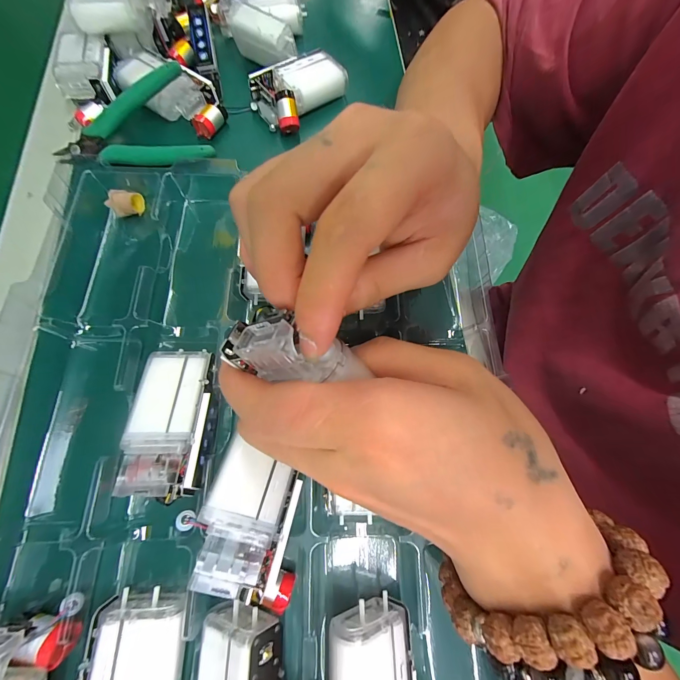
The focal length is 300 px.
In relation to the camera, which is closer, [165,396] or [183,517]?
[183,517]

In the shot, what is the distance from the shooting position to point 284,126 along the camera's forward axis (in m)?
0.258

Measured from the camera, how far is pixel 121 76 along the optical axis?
0.263 metres

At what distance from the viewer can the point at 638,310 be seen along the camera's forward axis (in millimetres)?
201

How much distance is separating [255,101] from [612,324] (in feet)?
1.133

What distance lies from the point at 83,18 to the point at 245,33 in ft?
0.449

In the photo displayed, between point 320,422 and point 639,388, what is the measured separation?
221 mm

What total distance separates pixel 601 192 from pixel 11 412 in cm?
42.1

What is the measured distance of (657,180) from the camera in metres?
0.186

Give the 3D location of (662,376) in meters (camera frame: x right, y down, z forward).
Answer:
(0.202, 0.023, 0.190)

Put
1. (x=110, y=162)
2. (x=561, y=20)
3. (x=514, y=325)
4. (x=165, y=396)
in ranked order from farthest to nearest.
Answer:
(x=514, y=325) > (x=110, y=162) > (x=561, y=20) > (x=165, y=396)

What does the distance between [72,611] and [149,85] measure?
0.354 metres

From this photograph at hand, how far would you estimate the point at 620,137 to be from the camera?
195 millimetres

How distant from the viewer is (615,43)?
184mm

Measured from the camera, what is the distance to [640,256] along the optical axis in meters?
0.204

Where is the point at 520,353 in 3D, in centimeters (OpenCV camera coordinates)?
(17.9, 1.4, 30.0)

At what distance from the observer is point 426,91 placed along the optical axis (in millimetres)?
201

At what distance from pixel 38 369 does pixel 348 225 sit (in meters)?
0.248

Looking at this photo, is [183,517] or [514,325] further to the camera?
[514,325]

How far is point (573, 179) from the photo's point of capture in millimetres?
229

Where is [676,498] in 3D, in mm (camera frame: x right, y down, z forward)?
(192, 90, 173)

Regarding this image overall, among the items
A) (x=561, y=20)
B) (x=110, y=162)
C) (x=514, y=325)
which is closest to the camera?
(x=561, y=20)

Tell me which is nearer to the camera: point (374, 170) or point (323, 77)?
point (374, 170)
